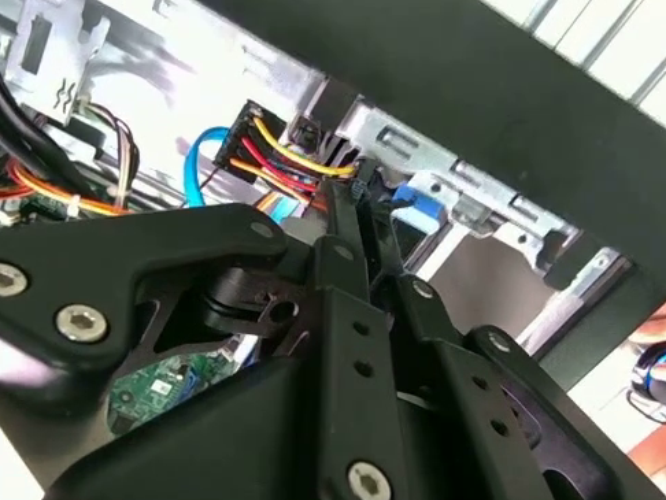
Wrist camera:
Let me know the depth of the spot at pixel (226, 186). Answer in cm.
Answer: 33.9
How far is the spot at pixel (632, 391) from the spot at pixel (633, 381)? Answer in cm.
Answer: 1.1
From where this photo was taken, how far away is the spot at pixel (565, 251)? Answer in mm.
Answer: 176
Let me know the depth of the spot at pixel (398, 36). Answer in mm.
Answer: 138
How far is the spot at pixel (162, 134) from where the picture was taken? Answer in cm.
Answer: 32.6
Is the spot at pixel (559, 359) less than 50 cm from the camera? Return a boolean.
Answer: true
